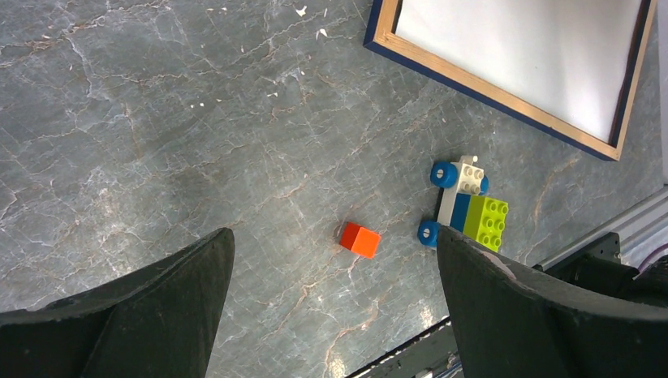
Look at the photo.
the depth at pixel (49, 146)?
Around 23.6 cm.
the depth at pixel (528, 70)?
Around 42.4 cm.
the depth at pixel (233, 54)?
Around 27.9 cm.
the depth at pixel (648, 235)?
Around 59.2 cm.
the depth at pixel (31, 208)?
Around 23.5 cm.
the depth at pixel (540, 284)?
Around 8.4 cm.
